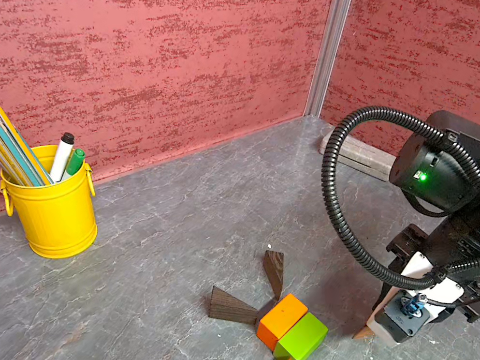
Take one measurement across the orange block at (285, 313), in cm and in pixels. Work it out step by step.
Physical size ~ 6.6 cm
Opposite edges: (261, 341), (298, 299)
Size in pixels = sqrt((298 - 261)**2 + (341 - 299)**2) = 56 px
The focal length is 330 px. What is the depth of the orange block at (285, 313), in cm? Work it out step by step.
Depth = focal length * physical size / size in pixels = 330 * 6.6 / 56 = 38.9 cm
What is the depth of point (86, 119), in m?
0.54
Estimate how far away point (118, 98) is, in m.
0.55
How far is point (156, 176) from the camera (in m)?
0.62
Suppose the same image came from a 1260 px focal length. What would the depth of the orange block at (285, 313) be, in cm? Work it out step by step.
Depth = focal length * physical size / size in pixels = 1260 * 6.6 / 56 = 148.5 cm
